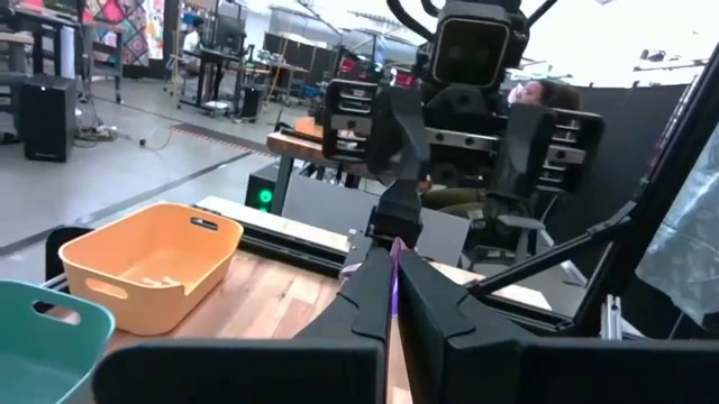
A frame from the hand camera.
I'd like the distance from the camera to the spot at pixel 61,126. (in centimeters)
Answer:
271.3
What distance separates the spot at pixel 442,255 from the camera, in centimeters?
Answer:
157.9
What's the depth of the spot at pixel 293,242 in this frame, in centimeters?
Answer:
67.7
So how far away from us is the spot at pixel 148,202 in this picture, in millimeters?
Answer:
2514
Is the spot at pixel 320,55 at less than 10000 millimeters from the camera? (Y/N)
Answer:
Y
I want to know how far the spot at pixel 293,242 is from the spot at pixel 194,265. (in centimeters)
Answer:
18.3
